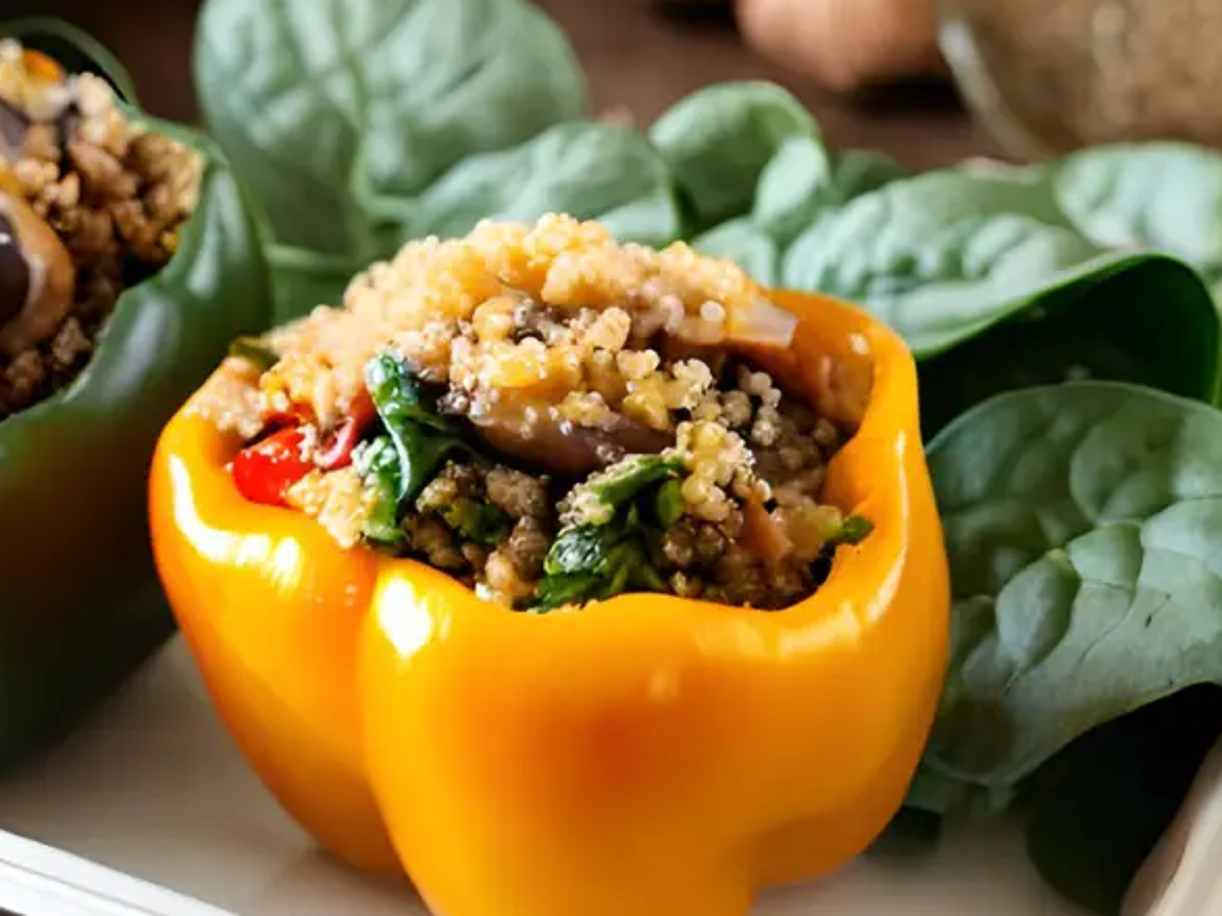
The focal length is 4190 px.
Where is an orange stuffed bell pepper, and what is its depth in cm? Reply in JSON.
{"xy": [565, 596], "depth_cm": 46.7}
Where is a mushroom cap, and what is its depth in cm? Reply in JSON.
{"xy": [5, 263], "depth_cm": 51.0}
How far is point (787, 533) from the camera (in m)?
0.477
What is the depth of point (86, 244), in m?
0.527
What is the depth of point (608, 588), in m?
0.468
